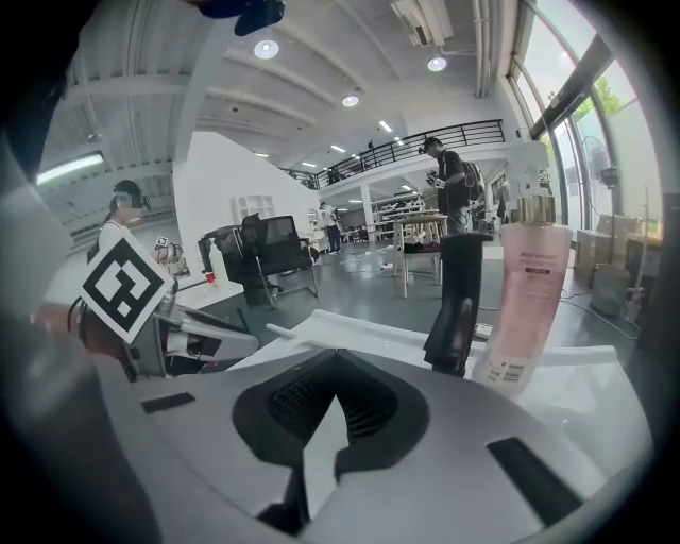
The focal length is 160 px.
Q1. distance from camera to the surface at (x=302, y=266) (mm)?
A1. That's 1546 millimetres.

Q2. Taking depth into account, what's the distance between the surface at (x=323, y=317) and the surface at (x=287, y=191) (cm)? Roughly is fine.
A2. I'd say 468 centimetres.

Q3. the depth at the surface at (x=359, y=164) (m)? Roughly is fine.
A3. It's roughly 5.60 metres from the lens.

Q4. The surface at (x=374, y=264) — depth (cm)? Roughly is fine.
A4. Around 270 centimetres.

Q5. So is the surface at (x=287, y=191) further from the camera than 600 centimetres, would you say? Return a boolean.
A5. false

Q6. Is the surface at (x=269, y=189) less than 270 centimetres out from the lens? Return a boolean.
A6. false

